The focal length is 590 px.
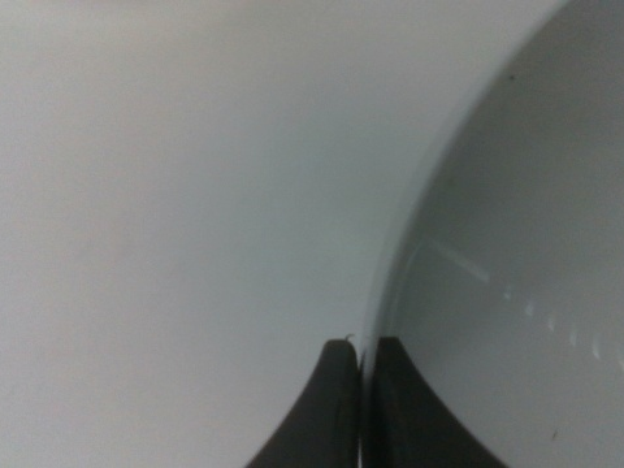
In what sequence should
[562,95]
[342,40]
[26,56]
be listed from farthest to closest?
[342,40] → [26,56] → [562,95]

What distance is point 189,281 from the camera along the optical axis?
0.785 ft

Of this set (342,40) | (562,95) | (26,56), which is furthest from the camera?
(342,40)

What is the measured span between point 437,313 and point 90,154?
0.156 meters

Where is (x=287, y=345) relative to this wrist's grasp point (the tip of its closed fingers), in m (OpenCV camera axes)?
(-0.020, 0.015, 0.126)

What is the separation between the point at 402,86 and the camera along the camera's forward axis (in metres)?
0.255

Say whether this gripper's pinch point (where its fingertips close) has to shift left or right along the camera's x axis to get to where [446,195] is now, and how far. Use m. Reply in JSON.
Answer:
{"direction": "right", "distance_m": 0.022}

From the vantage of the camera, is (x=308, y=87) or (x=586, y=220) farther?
(x=308, y=87)

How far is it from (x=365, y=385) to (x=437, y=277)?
0.040 m

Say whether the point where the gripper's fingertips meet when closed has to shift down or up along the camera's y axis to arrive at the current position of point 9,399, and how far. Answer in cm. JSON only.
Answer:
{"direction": "down", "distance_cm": 3.2}

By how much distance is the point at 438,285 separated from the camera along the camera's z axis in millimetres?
141

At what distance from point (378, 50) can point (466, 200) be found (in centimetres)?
13.4

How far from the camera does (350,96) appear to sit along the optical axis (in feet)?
0.821

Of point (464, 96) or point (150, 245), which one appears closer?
point (150, 245)

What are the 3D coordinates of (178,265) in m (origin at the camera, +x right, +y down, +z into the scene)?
(-0.053, 0.013, 0.239)

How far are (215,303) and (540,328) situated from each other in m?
0.135

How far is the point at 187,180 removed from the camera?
0.239 meters

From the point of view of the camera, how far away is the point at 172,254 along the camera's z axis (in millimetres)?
238

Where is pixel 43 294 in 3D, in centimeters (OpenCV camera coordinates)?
(-10.2, 2.3, 23.1)

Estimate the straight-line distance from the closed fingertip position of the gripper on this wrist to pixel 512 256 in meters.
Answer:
0.051

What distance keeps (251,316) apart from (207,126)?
7.9 centimetres

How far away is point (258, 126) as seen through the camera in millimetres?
243

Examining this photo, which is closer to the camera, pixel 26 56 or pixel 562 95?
pixel 562 95

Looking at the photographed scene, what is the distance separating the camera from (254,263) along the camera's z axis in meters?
0.241

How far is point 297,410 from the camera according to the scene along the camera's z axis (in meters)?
0.090

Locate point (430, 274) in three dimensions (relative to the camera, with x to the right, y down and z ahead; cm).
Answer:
(2.9, 1.0, 14.1)

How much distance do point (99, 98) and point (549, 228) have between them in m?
0.175
